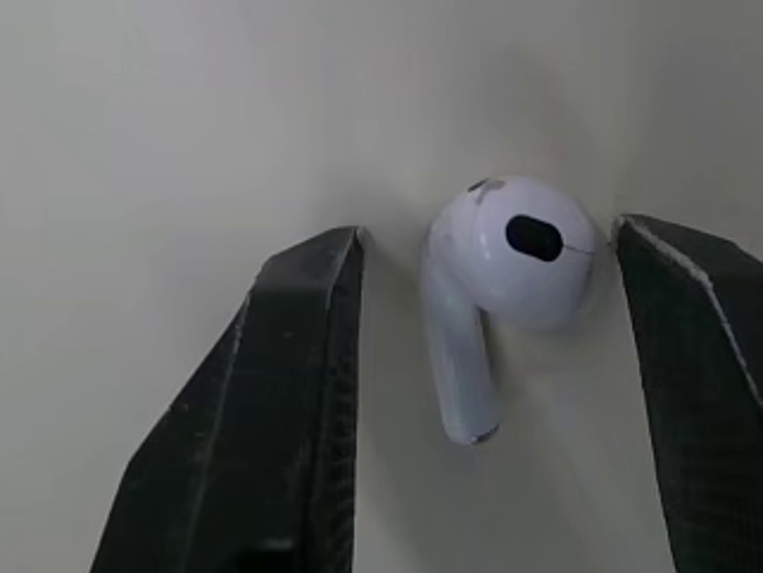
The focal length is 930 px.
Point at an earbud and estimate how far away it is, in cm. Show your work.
Position in the image: (512, 246)
Edges: (433, 371), (556, 190)
Size in pixels = √((556 - 433)² + (371 - 190)²) = 219 px
Actual size ≈ 2.4 cm
Depth = focal length · actual size / size in pixels = 930 · 2.4 / 219 = 10.2 cm
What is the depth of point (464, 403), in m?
0.101
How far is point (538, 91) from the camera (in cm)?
9.7
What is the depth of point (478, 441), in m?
0.102
